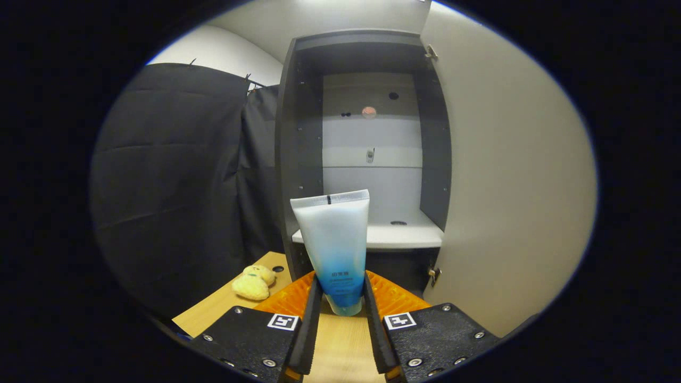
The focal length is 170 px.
what is distance of the point at (x=388, y=120) to the camera
=> 51.6 cm
what is distance of the point at (x=267, y=158) to the camera
=> 87.6 cm
what is distance of the point at (x=383, y=95) to the camera
=> 49.8 cm
what is distance of the point at (x=202, y=221) to the camera
=> 66.8 cm
